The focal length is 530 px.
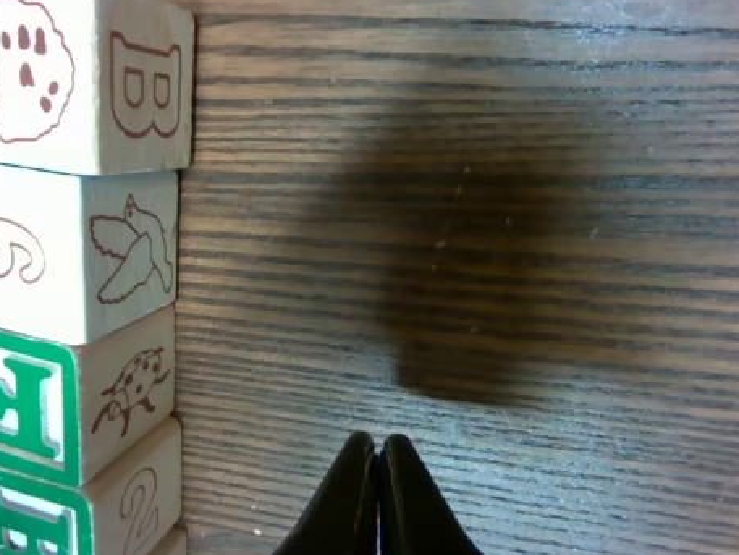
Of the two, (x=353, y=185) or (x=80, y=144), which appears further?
(x=353, y=185)

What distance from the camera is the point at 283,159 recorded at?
0.348 ft

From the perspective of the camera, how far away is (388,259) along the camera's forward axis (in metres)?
0.11

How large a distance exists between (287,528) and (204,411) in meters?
0.04

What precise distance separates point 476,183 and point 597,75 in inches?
1.07

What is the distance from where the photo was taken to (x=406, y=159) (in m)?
0.10

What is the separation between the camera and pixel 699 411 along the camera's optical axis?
98mm

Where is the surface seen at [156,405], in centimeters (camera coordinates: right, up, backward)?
(-4.9, -2.9, -12.0)

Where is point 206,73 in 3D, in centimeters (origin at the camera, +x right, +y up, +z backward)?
(-3.3, 4.1, -10.6)

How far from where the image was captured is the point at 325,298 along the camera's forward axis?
0.11 meters

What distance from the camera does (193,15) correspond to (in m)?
0.10

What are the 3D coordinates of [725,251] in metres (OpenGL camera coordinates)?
(0.062, 0.005, -0.090)

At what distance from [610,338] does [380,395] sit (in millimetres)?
48

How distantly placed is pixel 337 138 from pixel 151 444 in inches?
3.13

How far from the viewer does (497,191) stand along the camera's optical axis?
0.319 feet

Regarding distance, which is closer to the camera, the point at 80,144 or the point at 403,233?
the point at 80,144

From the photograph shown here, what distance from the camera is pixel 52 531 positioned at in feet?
0.35

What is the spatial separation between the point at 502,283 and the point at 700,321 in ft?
0.12

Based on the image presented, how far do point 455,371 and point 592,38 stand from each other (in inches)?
2.61

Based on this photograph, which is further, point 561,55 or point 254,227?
point 254,227

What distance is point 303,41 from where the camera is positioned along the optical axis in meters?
0.10
